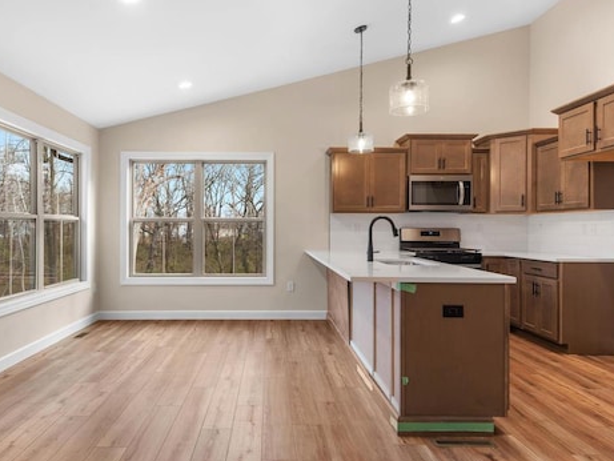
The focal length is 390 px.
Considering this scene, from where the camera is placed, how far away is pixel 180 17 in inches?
116

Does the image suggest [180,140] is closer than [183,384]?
No

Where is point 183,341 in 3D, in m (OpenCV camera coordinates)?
(-1.31, 1.17, 3.98)

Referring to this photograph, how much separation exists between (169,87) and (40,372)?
3.05 meters

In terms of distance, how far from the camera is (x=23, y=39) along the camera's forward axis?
105 inches

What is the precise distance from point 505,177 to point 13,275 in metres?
5.41

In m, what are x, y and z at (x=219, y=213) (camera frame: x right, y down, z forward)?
(-1.20, -0.22, 5.13)

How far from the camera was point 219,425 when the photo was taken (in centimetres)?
228

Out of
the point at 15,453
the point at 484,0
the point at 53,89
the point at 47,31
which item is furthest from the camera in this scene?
the point at 484,0

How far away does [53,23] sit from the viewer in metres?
2.59

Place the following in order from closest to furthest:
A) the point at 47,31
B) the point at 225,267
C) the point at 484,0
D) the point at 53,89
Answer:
the point at 47,31 → the point at 53,89 → the point at 484,0 → the point at 225,267

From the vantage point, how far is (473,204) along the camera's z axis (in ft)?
16.4

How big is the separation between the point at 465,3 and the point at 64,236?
5.08 metres

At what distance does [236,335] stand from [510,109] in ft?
15.0

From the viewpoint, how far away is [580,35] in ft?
15.1

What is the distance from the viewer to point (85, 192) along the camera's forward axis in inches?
178

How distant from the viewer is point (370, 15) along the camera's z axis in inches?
152

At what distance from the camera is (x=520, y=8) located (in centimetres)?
480

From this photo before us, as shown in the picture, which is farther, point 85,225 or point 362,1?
point 85,225

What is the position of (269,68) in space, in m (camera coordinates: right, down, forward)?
(-0.44, -1.85, 4.41)

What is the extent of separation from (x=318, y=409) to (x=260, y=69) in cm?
355

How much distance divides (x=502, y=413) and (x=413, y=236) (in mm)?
2986

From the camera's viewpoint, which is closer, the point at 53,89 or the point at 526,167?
the point at 53,89
